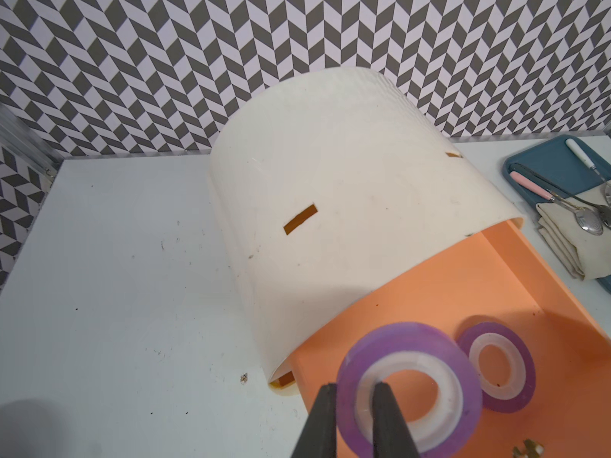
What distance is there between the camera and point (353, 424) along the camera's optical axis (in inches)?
3.12

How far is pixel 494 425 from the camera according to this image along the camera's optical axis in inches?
5.92

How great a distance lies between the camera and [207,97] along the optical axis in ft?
1.55

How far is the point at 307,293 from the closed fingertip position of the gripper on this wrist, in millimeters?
53

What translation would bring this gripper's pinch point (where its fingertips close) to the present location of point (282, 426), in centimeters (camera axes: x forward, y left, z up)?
(20.3, 3.7, -16.2)

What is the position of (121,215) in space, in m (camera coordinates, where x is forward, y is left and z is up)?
(0.463, 0.298, 0.020)

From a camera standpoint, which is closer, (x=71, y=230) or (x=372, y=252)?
(x=372, y=252)

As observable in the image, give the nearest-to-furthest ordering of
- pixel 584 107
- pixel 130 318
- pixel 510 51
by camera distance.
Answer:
pixel 130 318, pixel 510 51, pixel 584 107

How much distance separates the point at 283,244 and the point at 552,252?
19.44 inches

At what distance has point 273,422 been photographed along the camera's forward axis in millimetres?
298

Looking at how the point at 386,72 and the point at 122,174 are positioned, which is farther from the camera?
the point at 122,174

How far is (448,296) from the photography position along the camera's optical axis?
0.19 meters

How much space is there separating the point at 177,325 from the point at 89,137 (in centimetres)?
40.1

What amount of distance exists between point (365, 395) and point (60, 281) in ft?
1.65

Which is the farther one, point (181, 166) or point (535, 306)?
point (181, 166)

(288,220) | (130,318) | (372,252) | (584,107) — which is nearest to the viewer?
(372,252)

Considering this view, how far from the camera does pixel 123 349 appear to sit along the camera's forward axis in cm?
35.8

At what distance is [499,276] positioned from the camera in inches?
7.62

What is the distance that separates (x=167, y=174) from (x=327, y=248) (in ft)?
1.48

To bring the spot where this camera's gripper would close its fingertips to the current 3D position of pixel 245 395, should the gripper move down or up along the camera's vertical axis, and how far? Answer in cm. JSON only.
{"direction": "down", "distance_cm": 13.6}

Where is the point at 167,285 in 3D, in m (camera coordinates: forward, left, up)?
(0.388, 0.192, -0.077)

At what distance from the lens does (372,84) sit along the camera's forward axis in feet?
0.68

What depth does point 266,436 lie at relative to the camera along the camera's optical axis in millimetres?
293

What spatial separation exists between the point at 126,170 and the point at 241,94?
0.25 metres

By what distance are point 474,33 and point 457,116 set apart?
0.15 m

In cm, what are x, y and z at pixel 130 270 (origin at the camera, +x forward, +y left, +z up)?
(41.0, 25.4, -5.9)

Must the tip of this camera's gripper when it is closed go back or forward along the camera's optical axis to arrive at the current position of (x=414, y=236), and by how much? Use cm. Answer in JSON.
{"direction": "forward", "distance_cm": 3.9}
